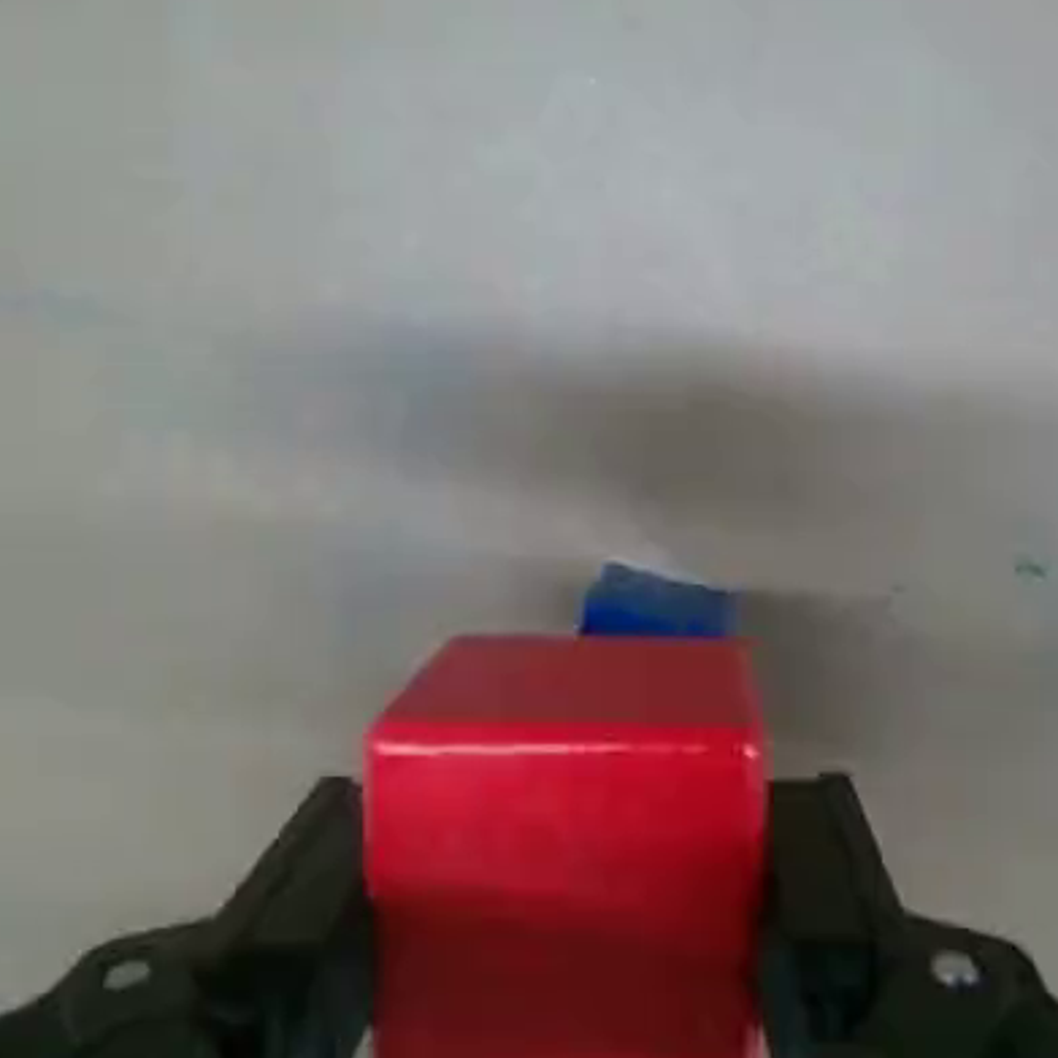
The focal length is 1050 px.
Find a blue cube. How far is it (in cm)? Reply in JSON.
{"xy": [650, 604], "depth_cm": 23.1}
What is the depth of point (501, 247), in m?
0.237
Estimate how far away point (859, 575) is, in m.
0.244
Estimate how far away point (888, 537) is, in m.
0.242
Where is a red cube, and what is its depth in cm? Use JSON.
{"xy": [566, 864], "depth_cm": 11.9}
